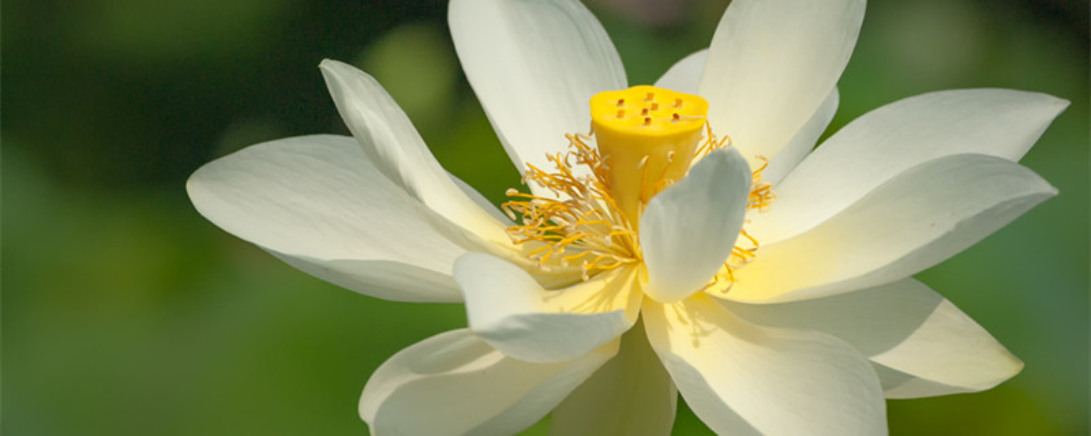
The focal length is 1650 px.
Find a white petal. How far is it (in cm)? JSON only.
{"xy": [893, 230], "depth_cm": 37.0}
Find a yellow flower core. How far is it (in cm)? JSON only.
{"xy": [618, 181], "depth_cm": 40.4}
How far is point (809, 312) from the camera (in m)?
0.39
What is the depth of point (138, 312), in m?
0.50
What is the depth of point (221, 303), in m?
0.49
